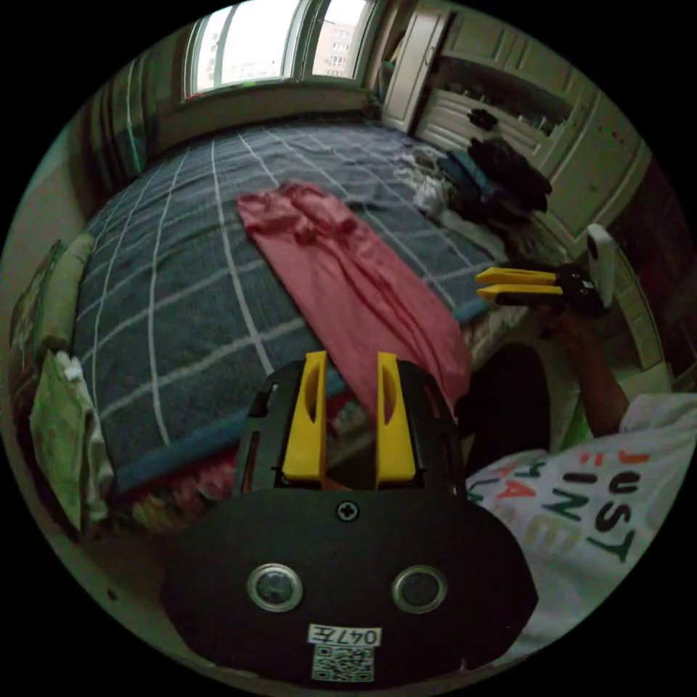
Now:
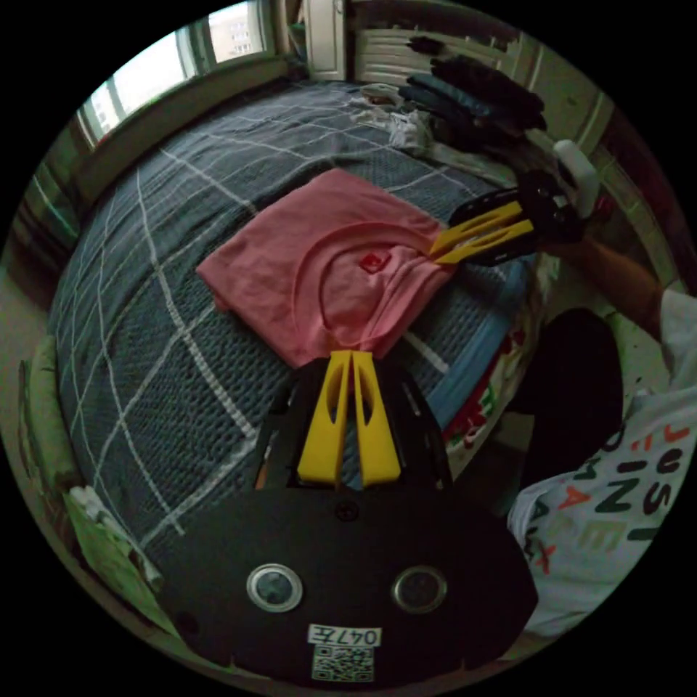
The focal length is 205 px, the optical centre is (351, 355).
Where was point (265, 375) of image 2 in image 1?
[278, 309]
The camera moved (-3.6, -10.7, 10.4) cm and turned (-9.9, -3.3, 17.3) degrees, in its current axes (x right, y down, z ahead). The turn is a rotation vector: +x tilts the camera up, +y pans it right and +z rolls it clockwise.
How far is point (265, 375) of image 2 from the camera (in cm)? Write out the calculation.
In image 1: (278, 309)
Lens distortion: small
Corrected for the turn = (278, 309) rotated by (9.9, 3.3, -17.3) degrees = (272, 295)
Disparity in y = 295 − 375 = -80 px
Pixels from centre = 295 − 355 = -60 px
Depth = (focal length × move down − pixels from centre × move ahead) ÷ disparity = (205 × (-10.7) − (-60) × 10.4) ÷ (-80) = (-2193.5 − (-624)) ÷ (-80) = -1569.5 ÷ (-80) = 19.6 cm
